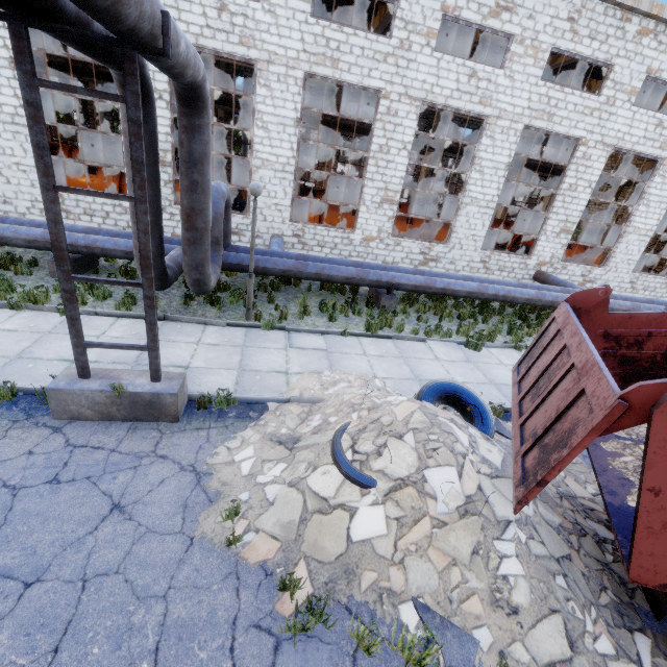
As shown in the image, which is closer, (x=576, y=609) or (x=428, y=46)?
(x=576, y=609)

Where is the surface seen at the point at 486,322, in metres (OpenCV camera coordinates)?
(5.46, -0.39, 11.92)

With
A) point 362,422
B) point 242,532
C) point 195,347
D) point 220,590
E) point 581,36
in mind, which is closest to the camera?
point 220,590

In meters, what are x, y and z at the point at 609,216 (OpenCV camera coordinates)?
(26.39, -11.22, 31.92)

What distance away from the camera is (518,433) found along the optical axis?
3.87 metres

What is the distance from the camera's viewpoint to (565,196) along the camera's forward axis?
15195mm

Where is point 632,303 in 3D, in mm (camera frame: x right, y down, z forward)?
(11744, -1168, 13117)

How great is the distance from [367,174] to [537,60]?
7.48 meters

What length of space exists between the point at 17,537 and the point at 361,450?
3865 millimetres

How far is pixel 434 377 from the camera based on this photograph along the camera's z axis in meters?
7.96

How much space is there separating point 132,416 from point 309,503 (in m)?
3.10

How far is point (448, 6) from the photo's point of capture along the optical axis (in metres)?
11.5

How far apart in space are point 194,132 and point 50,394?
4971mm

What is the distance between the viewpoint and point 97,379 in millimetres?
5051

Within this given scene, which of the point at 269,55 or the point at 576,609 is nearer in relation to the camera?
the point at 576,609

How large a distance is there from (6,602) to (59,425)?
2.41 metres

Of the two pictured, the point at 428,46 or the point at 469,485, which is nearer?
the point at 469,485

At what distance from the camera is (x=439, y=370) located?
27.3 ft

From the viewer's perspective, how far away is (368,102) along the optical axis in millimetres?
27969

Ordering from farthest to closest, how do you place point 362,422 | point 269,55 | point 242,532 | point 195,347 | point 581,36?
point 581,36
point 269,55
point 195,347
point 362,422
point 242,532

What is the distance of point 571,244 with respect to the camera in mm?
20031

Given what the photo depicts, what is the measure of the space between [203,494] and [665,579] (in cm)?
463

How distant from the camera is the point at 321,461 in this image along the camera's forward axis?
4453 millimetres
